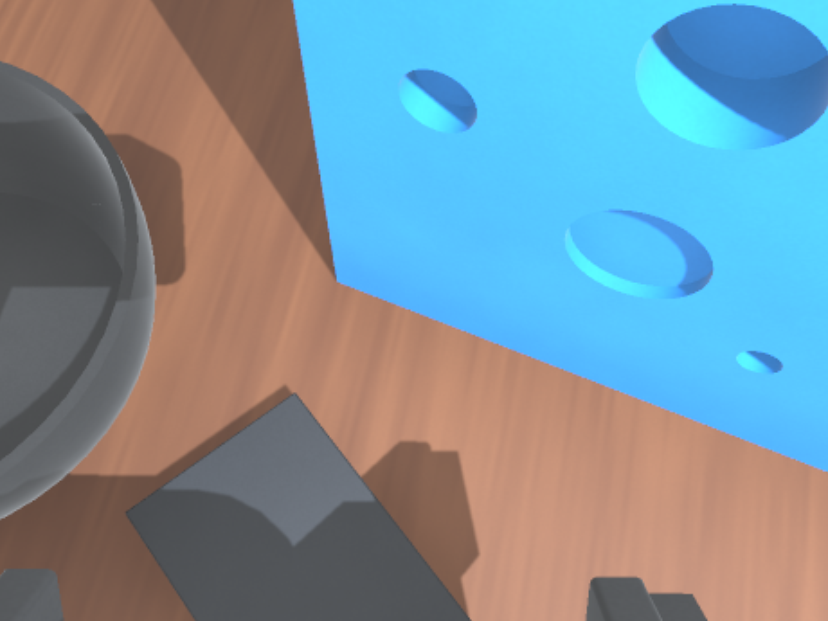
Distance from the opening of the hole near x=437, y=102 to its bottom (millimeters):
6 millimetres
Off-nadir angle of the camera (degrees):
25°
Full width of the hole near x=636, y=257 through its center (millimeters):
28 millimetres
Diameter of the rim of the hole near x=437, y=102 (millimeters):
14 millimetres
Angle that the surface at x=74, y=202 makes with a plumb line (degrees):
31°
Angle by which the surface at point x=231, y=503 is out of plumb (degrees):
90°
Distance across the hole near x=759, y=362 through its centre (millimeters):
9 millimetres
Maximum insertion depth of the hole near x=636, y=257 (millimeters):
3 millimetres
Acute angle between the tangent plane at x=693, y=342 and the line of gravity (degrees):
0°
